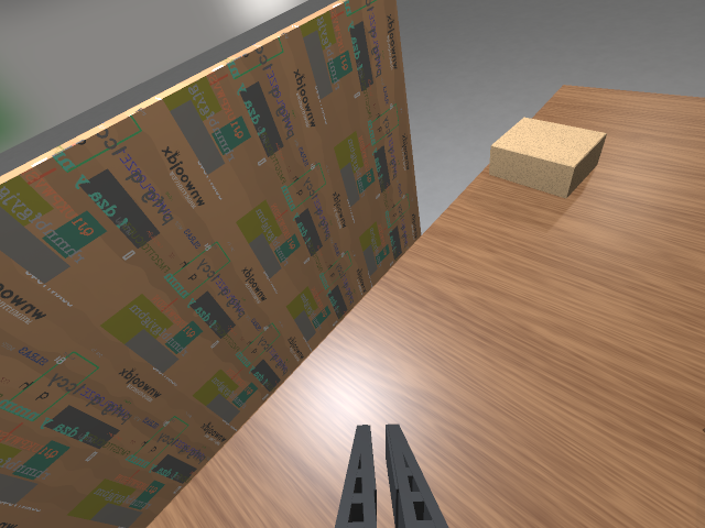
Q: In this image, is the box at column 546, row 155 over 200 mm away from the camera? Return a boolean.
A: True
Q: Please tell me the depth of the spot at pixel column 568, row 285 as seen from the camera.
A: 262 mm
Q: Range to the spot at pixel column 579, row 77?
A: 1885 mm
